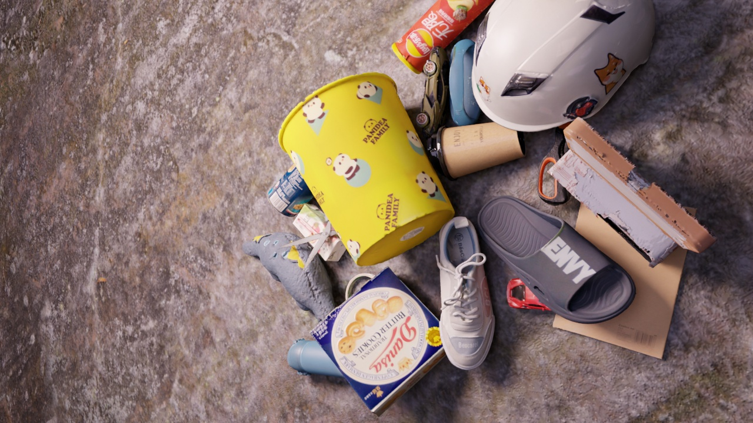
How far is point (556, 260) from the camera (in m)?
0.739
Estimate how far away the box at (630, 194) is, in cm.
64.2
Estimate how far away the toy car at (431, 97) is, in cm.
92.1
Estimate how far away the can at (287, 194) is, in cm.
109.5
